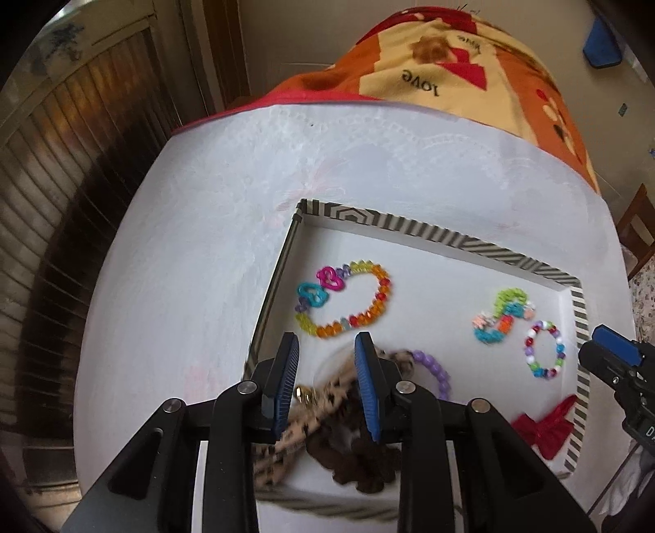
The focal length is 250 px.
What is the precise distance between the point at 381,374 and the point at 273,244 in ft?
0.532

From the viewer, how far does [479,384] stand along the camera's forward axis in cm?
17.3

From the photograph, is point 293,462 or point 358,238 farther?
point 358,238

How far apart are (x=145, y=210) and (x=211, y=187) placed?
88mm

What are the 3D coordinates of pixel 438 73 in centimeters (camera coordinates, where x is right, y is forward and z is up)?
(14.5, 22.7, 26.3)

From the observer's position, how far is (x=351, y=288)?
0.204 metres

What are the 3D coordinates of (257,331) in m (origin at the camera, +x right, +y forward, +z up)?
(-0.045, 0.154, -0.036)

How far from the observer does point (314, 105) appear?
0.754ft

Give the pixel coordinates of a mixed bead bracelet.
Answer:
(547, 349)

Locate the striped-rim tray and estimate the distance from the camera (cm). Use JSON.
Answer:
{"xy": [409, 229], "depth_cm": 20.2}

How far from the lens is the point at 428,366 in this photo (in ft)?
0.576

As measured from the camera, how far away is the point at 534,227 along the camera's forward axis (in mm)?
220

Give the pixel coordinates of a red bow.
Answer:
(544, 430)

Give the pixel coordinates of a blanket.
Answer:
(470,69)

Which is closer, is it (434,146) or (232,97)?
(434,146)

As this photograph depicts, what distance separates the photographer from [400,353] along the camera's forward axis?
0.142 metres

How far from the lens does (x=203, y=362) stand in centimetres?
17.4

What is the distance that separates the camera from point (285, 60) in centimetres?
42.6

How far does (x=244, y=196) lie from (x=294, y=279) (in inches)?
4.04

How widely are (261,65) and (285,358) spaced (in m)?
0.659

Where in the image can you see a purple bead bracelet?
(433,369)

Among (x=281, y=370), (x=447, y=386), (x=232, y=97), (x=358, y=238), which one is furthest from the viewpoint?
(x=232, y=97)

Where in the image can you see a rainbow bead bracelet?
(348, 299)
